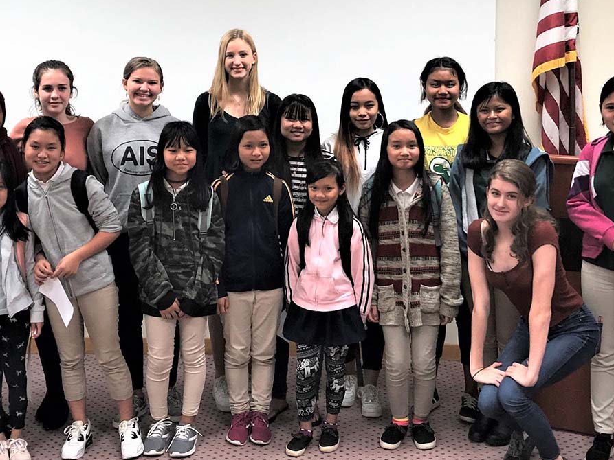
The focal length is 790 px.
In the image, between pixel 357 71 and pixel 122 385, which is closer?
pixel 122 385

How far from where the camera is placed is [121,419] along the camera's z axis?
3.17 metres

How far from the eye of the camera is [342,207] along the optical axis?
118 inches

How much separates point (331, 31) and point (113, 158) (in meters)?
1.49

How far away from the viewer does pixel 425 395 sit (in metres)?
3.14

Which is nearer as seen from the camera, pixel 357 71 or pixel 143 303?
pixel 143 303

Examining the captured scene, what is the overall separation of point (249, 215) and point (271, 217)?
0.09m

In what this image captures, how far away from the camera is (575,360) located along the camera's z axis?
107 inches

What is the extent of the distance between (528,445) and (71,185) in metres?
1.94

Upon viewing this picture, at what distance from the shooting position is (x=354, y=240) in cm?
298

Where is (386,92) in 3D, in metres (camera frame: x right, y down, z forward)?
(0.41, -0.72, 4.12)

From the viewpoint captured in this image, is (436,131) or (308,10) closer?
(436,131)

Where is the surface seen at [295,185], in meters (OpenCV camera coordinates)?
(-0.05, -0.18, 3.20)

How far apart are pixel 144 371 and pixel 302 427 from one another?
110cm

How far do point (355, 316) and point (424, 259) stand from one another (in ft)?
1.12

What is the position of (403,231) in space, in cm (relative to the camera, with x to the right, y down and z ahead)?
(37, 0, 302)

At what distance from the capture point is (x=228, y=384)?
324 centimetres

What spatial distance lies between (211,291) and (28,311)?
0.70 metres

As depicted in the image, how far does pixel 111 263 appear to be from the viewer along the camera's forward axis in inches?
121

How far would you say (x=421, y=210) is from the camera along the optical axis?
118 inches

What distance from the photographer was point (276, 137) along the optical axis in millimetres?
3196
